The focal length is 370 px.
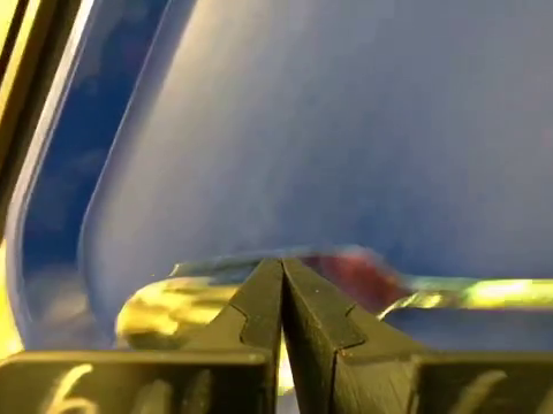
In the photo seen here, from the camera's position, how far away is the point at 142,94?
152 millimetres

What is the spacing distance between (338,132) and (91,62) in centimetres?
10.1

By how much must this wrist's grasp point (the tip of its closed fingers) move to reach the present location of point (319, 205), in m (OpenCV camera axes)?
(0.012, -0.020, 0.017)

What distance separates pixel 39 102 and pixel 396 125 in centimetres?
15.1

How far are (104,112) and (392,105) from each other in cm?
11.3

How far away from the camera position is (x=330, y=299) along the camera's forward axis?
7.7cm

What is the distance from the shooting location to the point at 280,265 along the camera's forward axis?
99mm

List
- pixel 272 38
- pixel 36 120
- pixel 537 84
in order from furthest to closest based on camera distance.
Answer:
pixel 36 120 > pixel 272 38 > pixel 537 84

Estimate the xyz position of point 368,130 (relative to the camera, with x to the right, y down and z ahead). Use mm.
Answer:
(29, -25, 124)

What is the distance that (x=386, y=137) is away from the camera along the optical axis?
0.122 metres

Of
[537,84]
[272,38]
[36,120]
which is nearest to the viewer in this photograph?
[537,84]

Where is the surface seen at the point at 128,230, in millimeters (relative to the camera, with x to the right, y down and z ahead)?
(-62, 10, 152)

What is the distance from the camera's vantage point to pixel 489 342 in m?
0.114

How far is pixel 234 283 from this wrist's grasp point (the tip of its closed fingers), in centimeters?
2.9

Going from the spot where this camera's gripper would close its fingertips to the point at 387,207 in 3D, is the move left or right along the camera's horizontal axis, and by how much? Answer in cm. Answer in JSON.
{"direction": "right", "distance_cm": 3.3}

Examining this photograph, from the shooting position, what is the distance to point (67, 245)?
0.509 ft

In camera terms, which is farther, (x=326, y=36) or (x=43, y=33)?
(x=43, y=33)

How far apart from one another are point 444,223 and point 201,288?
8.3 centimetres

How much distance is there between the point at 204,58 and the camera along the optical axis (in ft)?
0.470

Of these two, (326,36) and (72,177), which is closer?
(326,36)

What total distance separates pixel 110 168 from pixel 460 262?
137 mm

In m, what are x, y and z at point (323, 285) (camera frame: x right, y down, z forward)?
(0.010, 0.018, 0.086)

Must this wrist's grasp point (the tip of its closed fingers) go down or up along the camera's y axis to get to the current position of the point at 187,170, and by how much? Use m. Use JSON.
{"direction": "up", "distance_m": 0.034}

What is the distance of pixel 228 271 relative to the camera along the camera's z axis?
0.136 meters

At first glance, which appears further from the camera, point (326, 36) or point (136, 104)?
point (136, 104)

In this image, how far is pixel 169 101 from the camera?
148mm
